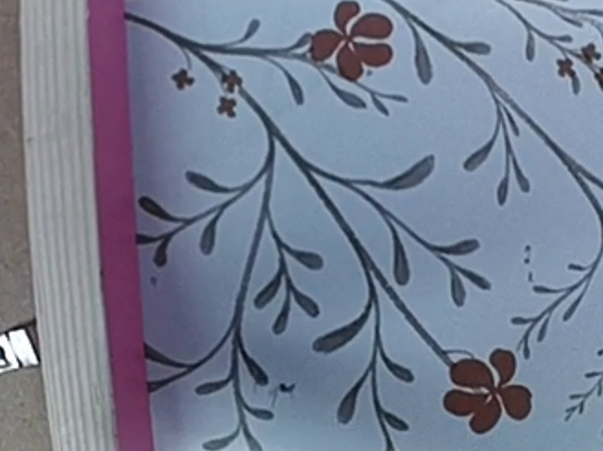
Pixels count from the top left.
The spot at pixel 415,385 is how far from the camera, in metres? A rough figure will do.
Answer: Depth: 0.12 m.
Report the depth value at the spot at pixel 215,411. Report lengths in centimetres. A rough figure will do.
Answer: That's 13 cm.
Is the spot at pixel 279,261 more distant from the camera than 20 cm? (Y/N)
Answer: N
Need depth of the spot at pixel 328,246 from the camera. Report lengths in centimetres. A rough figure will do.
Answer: About 12 cm.
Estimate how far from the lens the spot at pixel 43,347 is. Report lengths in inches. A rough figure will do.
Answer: 5 in.
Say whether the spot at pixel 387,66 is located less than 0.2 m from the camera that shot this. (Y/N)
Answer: Y
